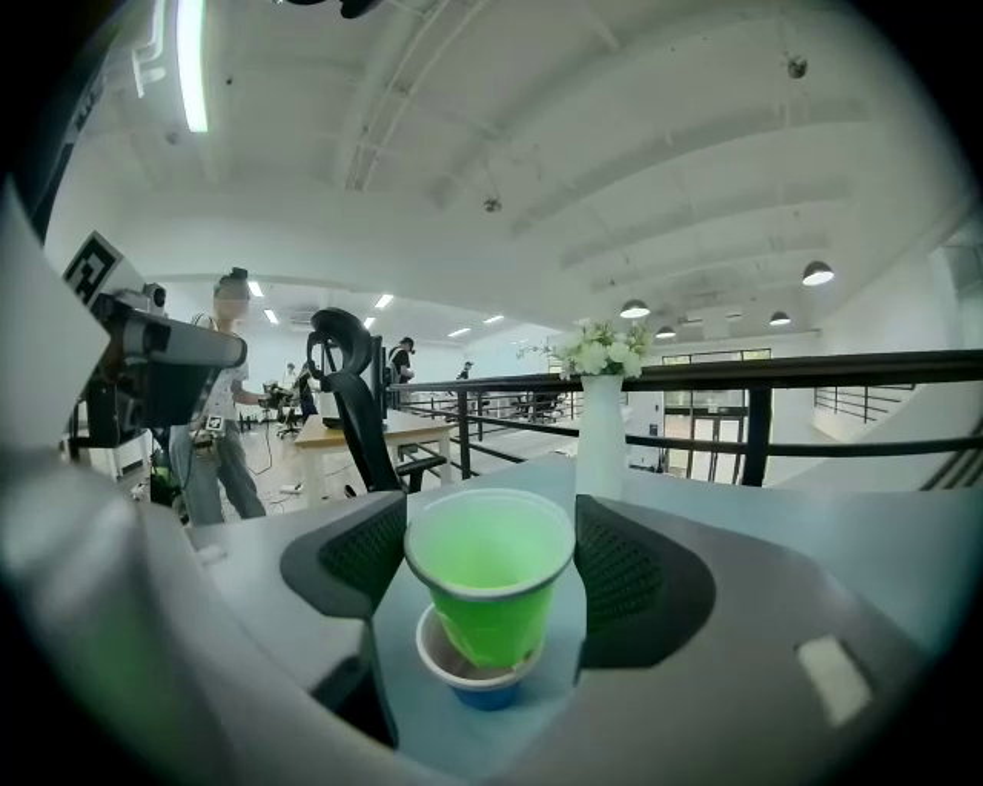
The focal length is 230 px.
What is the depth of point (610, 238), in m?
3.38
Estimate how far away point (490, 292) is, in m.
3.65
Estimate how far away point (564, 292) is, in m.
4.73
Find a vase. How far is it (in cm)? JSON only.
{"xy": [602, 452], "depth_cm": 38.1}
